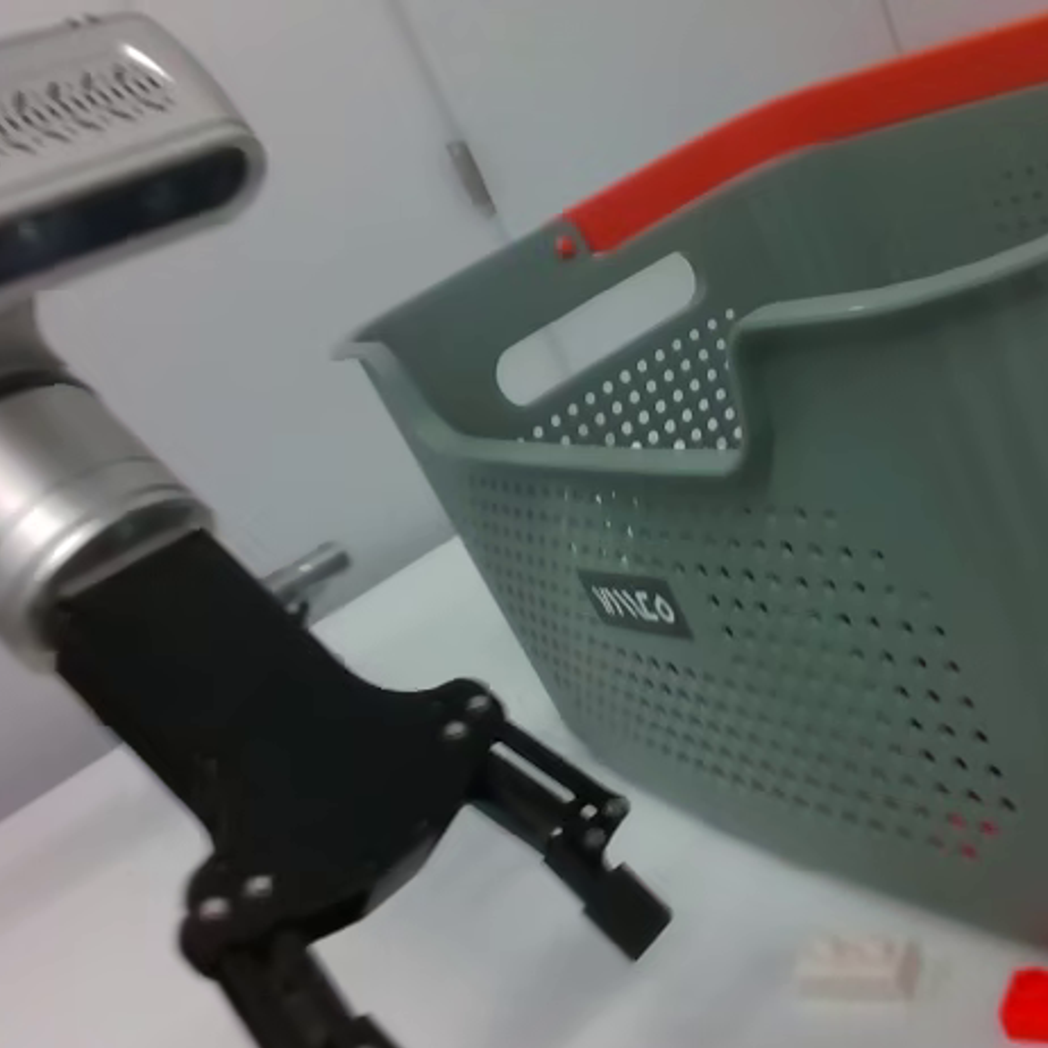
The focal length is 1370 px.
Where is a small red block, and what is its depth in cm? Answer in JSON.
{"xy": [1040, 1010], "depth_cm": 34.7}
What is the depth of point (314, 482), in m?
0.905
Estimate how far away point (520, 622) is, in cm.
53.3
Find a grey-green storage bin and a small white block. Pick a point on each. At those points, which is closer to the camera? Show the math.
Grey-green storage bin: pixel (960, 602), depth: about 30.9 cm
Small white block: pixel (844, 969), depth: about 40.0 cm
Compare the depths: 30.9 < 40.0
Closer: grey-green storage bin
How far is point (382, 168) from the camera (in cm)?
88.3
